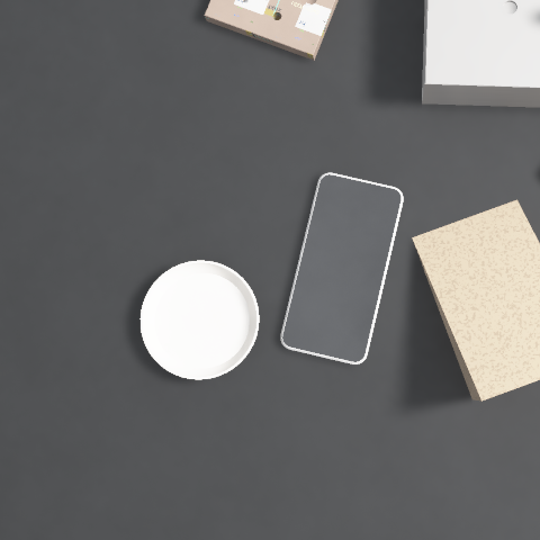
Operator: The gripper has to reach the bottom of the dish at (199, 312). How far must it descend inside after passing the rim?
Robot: ~12 mm
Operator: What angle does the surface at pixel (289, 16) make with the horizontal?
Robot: ~0°
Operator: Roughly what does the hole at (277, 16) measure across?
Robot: ~8 mm
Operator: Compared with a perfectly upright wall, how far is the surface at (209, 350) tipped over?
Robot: ~90°
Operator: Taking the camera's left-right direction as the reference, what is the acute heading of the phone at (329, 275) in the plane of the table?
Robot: ~76°
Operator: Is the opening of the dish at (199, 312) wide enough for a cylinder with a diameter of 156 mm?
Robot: no
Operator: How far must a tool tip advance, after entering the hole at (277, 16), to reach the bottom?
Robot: ~11 mm
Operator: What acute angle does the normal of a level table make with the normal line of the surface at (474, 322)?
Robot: ~27°
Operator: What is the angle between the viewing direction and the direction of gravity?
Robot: ~9°
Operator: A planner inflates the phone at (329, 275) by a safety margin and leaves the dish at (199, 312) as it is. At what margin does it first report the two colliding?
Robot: ~21 mm
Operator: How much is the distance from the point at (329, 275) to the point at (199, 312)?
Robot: ~116 mm
